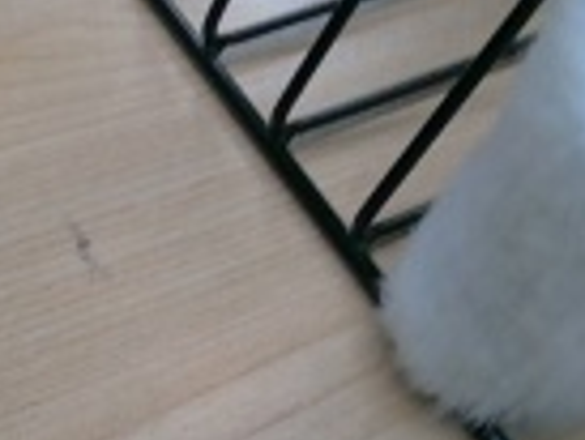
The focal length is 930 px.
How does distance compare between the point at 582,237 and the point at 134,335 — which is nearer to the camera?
the point at 582,237

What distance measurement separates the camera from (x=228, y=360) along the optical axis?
176 mm

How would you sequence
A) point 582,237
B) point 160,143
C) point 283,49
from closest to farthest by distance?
1. point 582,237
2. point 160,143
3. point 283,49

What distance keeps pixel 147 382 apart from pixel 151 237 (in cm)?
3.4

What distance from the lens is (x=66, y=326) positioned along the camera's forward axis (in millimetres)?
176

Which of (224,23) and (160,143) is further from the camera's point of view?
(224,23)

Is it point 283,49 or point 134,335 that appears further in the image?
point 283,49

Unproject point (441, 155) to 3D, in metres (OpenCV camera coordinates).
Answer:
(0.032, -0.014, 0.215)

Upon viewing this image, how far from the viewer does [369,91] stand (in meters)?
0.226

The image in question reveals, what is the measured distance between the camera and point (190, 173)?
20.5 centimetres

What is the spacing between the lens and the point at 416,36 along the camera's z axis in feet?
0.786

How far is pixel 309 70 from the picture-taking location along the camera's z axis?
199 mm

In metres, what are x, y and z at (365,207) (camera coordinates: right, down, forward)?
(0.014, -0.002, 0.194)

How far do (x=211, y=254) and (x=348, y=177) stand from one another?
37 mm

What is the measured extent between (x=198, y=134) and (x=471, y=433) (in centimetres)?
8.8

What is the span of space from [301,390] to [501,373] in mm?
36

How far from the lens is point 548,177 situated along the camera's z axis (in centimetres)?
14.4

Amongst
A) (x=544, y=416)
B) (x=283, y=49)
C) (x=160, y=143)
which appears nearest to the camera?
(x=544, y=416)

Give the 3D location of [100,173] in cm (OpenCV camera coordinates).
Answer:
(-4.2, -1.0, 20.1)

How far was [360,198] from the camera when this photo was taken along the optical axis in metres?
0.207

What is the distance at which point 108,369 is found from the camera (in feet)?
0.563

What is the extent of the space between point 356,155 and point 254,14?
5.1cm
